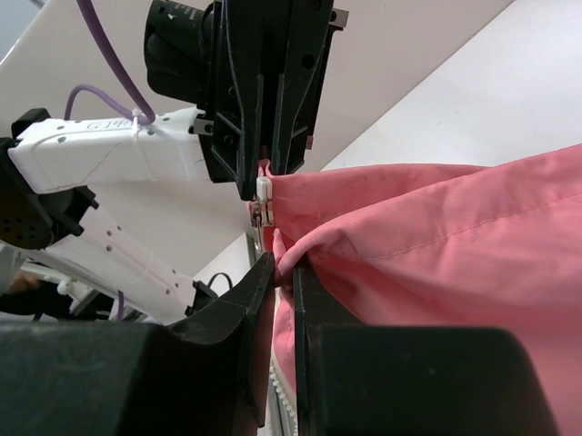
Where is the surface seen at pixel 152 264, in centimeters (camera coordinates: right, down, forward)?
(-19.8, 6.7, 47.9)

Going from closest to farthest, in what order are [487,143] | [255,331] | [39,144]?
[255,331], [39,144], [487,143]

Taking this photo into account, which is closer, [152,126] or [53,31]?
[152,126]

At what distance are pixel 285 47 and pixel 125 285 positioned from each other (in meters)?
0.391

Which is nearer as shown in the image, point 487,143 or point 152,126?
point 152,126

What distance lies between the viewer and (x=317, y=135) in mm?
758

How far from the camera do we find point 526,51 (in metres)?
0.583

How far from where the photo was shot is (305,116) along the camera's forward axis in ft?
0.749

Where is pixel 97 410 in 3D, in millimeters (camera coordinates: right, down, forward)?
(-17, 17, 31)

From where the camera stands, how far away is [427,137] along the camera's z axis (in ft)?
2.029

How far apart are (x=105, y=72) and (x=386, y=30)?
0.516 m

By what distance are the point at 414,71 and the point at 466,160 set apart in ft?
0.955

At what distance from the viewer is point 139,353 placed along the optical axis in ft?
0.110

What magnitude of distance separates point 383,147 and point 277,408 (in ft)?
1.583

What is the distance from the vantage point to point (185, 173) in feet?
1.120

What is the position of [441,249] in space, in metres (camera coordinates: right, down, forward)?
(0.067, 0.016, 0.167)

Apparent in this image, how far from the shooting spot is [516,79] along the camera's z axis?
21.97 inches

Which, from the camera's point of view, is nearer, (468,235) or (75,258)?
(468,235)

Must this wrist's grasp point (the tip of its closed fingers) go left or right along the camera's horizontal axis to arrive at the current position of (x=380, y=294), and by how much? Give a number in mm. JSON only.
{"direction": "right", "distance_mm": 42}

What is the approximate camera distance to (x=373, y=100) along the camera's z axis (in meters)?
0.741

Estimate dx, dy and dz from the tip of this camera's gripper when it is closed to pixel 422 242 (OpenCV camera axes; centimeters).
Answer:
(6.3, -0.7, 1.7)

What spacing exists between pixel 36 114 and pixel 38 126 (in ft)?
0.090

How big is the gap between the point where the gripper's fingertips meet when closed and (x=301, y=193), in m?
0.035

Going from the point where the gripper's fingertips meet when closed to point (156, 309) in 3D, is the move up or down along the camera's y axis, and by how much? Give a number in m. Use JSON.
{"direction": "down", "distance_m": 0.112}

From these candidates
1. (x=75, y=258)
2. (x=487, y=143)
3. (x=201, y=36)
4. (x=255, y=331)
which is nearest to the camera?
(x=255, y=331)

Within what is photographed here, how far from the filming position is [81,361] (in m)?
0.033

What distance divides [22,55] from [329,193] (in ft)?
2.164
